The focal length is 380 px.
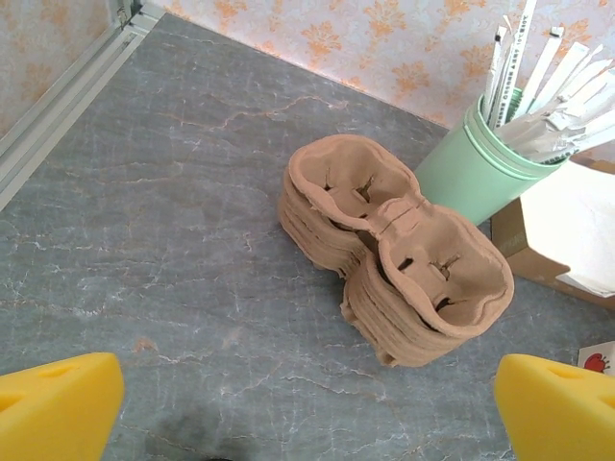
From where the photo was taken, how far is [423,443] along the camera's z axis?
1.160ft

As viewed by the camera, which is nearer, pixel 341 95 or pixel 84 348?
pixel 84 348

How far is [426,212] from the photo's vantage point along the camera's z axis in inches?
12.98

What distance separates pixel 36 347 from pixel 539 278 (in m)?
0.540

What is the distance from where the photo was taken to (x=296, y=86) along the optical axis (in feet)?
1.749

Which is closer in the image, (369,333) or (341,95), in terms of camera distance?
(369,333)

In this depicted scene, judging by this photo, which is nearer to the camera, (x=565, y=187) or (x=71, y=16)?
(x=71, y=16)

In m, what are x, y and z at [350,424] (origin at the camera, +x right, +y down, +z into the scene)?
(0.043, 0.177, 0.344)

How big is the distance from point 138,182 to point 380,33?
373 mm

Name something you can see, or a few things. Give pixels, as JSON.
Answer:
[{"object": "pulp carriers", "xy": [399, 260]}]

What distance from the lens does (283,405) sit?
1.106 ft

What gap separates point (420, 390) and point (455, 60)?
43.1 centimetres

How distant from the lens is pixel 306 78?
0.547m

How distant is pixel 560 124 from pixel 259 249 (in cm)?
28.5

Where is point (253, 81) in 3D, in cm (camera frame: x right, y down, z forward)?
(-6.8, -20.6, 51.6)

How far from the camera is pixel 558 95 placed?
0.374 m

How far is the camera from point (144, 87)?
1.511 feet

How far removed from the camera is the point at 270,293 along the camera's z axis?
1.253ft
